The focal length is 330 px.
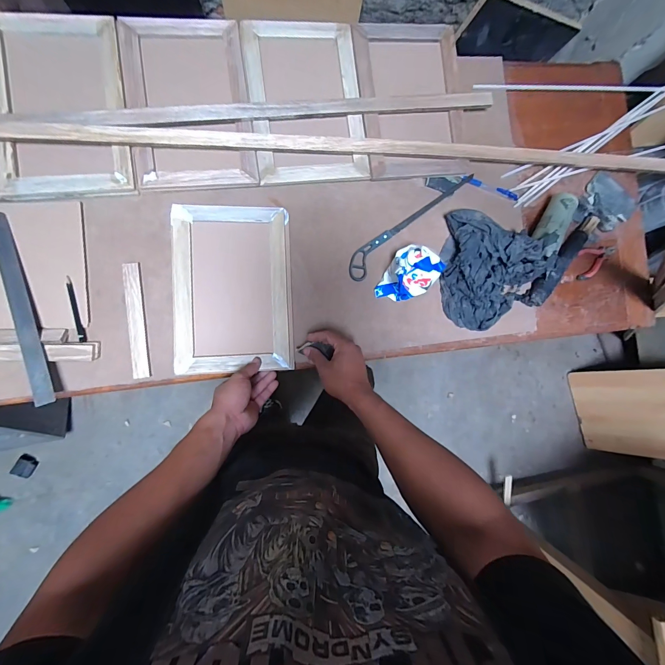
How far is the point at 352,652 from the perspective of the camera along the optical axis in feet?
0.671

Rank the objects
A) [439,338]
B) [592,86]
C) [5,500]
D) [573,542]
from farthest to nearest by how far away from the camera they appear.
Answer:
[573,542] → [5,500] → [592,86] → [439,338]

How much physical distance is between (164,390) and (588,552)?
1.811m

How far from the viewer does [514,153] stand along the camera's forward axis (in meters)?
0.672

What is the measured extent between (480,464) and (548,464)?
0.338m

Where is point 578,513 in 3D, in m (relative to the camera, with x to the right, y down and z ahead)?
(0.987, 0.725, 1.325)

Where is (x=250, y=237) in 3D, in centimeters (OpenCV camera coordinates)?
(-15.1, -17.6, 61.0)

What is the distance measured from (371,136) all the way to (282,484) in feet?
2.050

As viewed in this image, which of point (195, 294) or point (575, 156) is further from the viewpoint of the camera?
point (575, 156)

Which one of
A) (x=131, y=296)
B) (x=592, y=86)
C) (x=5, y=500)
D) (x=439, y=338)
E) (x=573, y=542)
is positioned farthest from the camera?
(x=573, y=542)

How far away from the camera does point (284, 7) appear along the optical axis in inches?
30.32

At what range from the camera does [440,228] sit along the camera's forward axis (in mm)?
675

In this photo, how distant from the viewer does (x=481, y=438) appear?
1.487 meters

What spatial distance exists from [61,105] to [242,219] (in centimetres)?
34.5

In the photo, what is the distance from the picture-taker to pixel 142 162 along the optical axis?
1.879 ft

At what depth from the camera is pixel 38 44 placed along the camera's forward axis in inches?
21.81

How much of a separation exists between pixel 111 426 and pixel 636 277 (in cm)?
168.5

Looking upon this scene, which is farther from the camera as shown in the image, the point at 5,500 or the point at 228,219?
the point at 5,500

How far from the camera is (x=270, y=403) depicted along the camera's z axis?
1276 millimetres

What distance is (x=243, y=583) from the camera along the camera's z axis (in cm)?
24.5

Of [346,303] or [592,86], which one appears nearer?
[346,303]

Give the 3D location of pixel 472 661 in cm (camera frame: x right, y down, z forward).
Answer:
(8.3, 19.6, 19.6)

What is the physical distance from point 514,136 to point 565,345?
1163 mm
